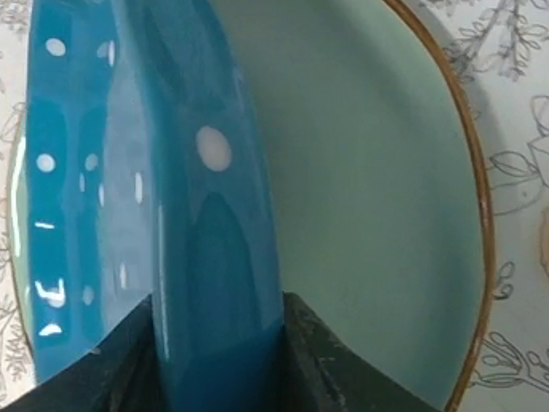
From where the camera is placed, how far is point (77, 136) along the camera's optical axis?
0.216m

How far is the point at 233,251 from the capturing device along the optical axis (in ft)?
0.386

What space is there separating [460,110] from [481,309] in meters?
0.055

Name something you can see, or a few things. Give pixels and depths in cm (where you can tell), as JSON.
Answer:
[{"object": "pale plate", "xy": [358, 154], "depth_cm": 21.2}, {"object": "blue dotted plate", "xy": [136, 154]}]

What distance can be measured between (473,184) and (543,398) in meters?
0.062

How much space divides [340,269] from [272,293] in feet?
0.305

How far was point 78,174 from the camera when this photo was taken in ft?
0.711

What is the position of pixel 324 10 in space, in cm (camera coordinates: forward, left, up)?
(21.8, -1.5, 6.1)

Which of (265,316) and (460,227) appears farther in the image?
(460,227)

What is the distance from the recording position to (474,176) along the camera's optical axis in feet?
0.636

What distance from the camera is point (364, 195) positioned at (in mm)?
211

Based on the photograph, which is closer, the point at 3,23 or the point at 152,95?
the point at 152,95

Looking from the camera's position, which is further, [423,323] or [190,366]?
[423,323]

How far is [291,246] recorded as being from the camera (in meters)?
0.219

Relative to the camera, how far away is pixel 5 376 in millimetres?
325

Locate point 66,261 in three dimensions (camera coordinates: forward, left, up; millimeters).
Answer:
(223, 69, -18)

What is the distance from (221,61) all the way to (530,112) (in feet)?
0.338

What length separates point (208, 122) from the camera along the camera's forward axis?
4.79 inches
